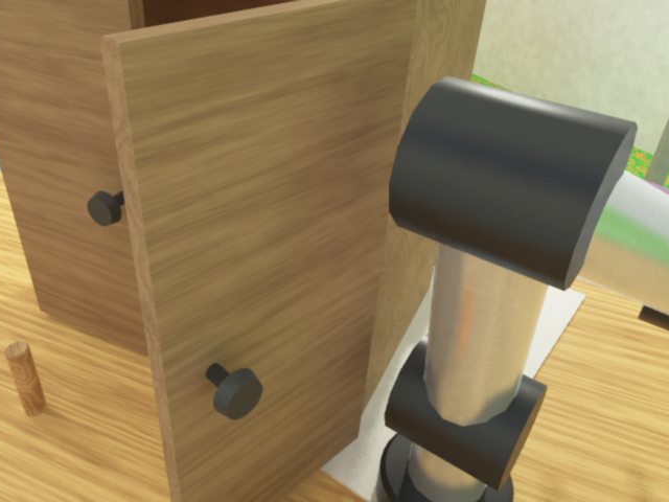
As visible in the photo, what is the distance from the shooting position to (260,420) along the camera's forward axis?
1.260 feet

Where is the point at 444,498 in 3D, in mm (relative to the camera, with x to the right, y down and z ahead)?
(77, 173, 425)

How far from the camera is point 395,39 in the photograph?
31.4cm

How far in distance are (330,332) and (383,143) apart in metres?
0.130

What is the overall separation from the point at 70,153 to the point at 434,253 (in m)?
0.377

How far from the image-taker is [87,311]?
57.5 centimetres

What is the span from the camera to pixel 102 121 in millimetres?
438

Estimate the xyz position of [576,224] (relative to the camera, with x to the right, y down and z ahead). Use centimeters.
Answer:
(9.1, -1.0, 23.2)

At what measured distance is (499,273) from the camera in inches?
11.07

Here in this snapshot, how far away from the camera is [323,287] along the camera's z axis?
1.209 ft

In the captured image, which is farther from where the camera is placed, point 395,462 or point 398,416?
point 395,462

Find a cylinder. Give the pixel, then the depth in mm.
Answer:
(25, 378), 483 mm

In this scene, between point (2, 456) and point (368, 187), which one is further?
point (2, 456)

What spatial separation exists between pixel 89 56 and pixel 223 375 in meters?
0.251

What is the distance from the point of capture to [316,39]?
0.272 m

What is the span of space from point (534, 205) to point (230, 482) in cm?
27.1

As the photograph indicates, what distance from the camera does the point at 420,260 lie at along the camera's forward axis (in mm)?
589

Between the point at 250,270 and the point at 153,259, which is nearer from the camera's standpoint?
the point at 153,259
